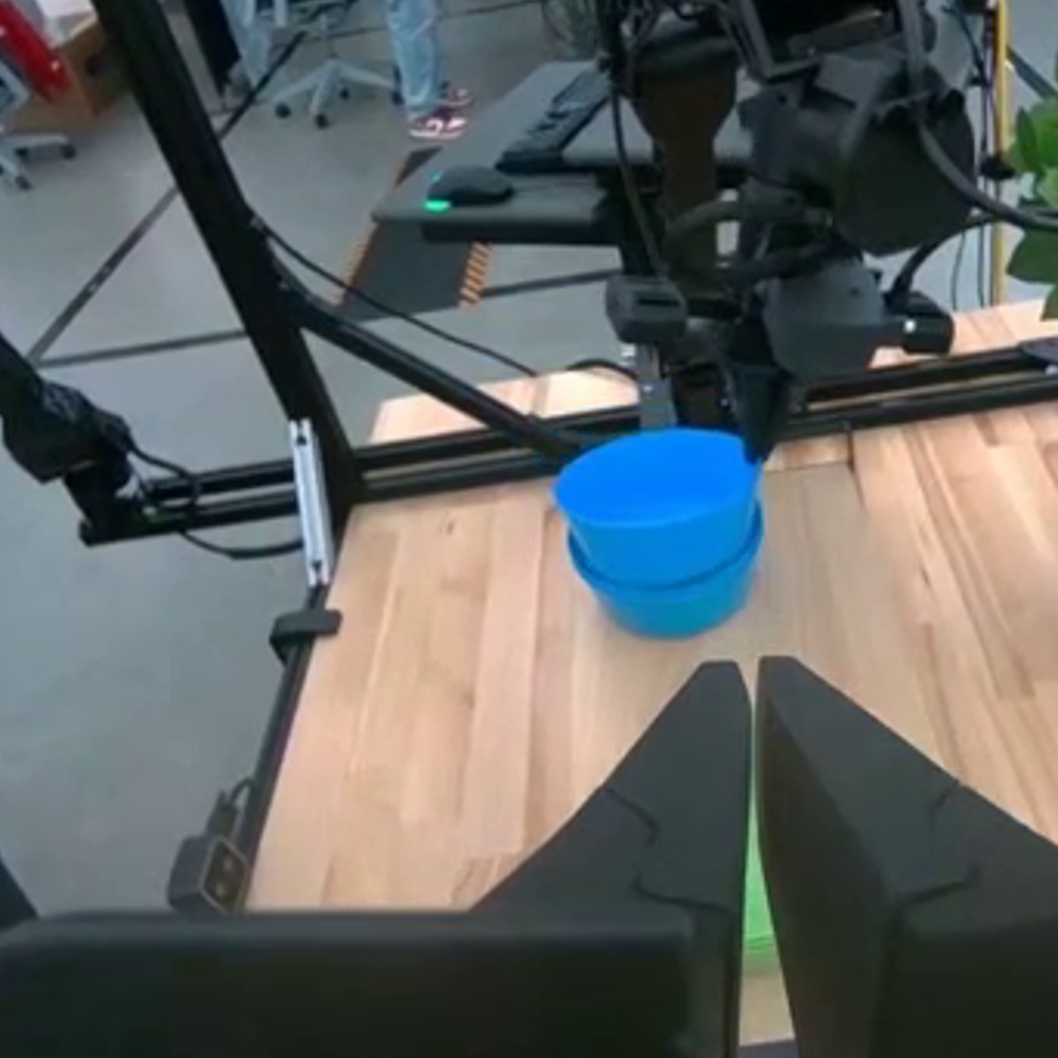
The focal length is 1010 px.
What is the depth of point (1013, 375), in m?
0.977
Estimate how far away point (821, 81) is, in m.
0.427
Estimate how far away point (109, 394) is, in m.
2.913
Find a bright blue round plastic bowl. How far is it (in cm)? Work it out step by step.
Pixel: (654, 493)
Endpoints: (561, 508), (756, 508)
Apparent span = 756 - 561 = 195 px
Real span ≈ 11.9 cm
Distance from the camera = focal length · real span / apparent span = 1010 · 11.9 / 195 = 61.6 cm
